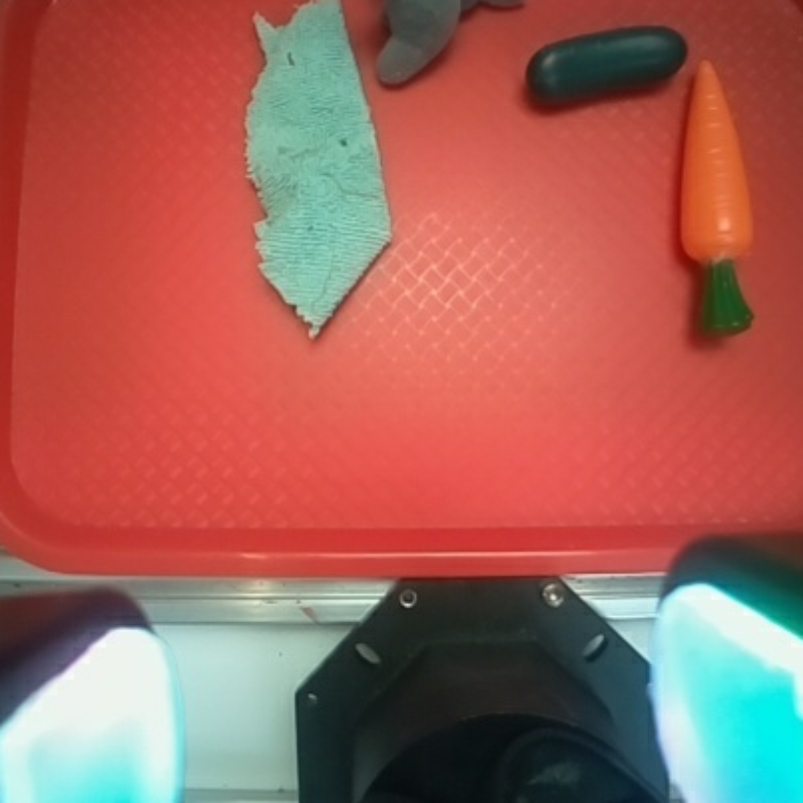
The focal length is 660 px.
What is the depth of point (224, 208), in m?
0.287
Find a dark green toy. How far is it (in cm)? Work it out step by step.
Position in the image: (604, 66)
Opposite edges: (526, 81), (685, 45)
Size in pixels = √((685 − 526)² + (81 − 45)²) = 163 px
Physical size ≈ 7.1 cm
Distance = focal length × physical size ÷ size in pixels = 660 × 7.1 ÷ 163 = 28.7 cm
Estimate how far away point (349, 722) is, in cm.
25.0
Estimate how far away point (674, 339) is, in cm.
28.8
